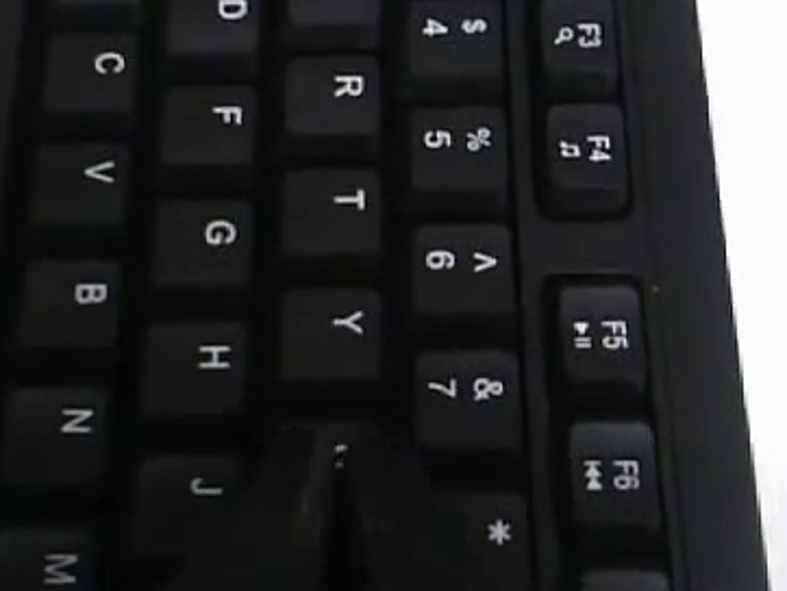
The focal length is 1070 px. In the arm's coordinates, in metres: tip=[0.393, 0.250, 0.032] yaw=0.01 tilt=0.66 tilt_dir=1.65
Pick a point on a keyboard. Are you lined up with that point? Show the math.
Keyboard: at (222, 109)
Where the gripper would land if it went straight down: (343, 564)
Offset right in the picture ≈ -0.019 m
Offset up in the picture ≈ 0.067 m
Picture right, in the arm's axes = (cos(yaw), sin(yaw)) = (cos(0.01), sin(0.01)) = (1.000, 0.010)
Picture up, in the arm's axes = (-sin(yaw), cos(yaw)) = (-0.010, 1.000)
Move = offset right × picture right + offset up × picture up = -0.019 × (1.000, 0.010) + 0.067 × (-0.010, 1.000) = (-0.020, 0.067) m
Target = tip + move = (0.393, 0.250) + (-0.020, 0.067) = (0.373, 0.317) m
Distance to move = √((-0.020)² + 0.067²) = 0.070 m
Lined up (within 0.02 m)? 0.070 ≥ 0.02, so no
